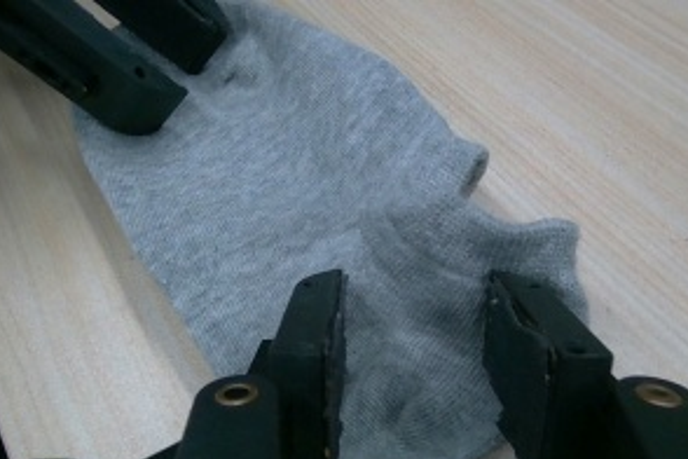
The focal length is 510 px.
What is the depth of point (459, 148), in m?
0.10
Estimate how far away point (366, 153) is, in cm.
11.6
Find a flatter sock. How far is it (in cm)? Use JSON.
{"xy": [305, 174], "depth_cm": 12.9}
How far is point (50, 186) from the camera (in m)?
0.15
